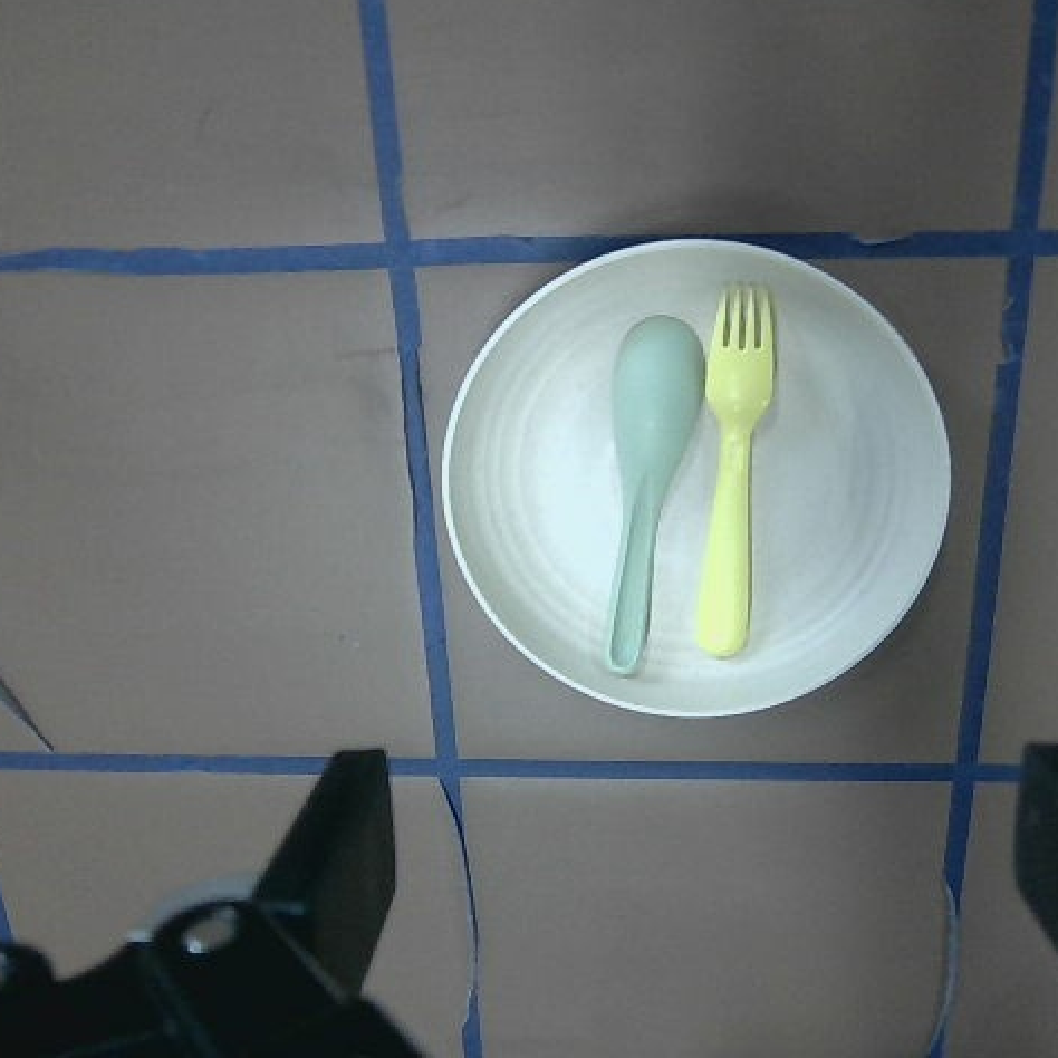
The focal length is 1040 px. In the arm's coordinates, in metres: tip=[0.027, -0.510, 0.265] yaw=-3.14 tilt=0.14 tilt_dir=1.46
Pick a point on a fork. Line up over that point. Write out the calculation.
Fork: pixel (739, 353)
Going straight down, the gripper lands at: (681, 385)
Gap right in the picture ~ 0.022 m
Gap up in the picture ~ 0.013 m
Picture right, in the arm's axes = (cos(yaw), sin(yaw)) = (cos(-3.14), sin(-3.14)) = (-1.000, -0.002)
Picture up, in the arm's axes = (-sin(yaw), cos(yaw)) = (0.002, -1.000)
Move = gap right * picture right + gap up * picture up = 0.022 * (-1.000, -0.002) + 0.013 * (0.002, -1.000) = (-0.022, -0.013) m
Target = tip + move = (0.027, -0.510) + (-0.022, -0.013) = (0.005, -0.523) m
Distance to move = sqrt((-0.022)**2 + (-0.013)**2) = 0.026 m
Lined up before moving (within 0.02 m)? 0.026 >= 0.02, so no
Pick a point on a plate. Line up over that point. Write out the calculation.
Plate: pixel (849, 443)
Going straight down, the gripper lands at: (681, 385)
Gap right in the picture ~ 0.069 m
Gap up in the picture ~ -0.027 m
Picture right, in the arm's axes = (cos(yaw), sin(yaw)) = (cos(-3.14), sin(-3.14)) = (-1.000, -0.002)
Picture up, in the arm's axes = (-sin(yaw), cos(yaw)) = (0.002, -1.000)
Move = gap right * picture right + gap up * picture up = 0.069 * (-1.000, -0.002) + (-0.027) * (0.002, -1.000) = (-0.069, 0.027) m
Target = tip + move = (0.027, -0.510) + (-0.069, 0.027) = (-0.042, -0.483) m
Distance to move = sqrt((-0.069)**2 + 0.027**2) = 0.074 m
Lined up before moving (within 0.02 m)? 0.074 >= 0.02, so no
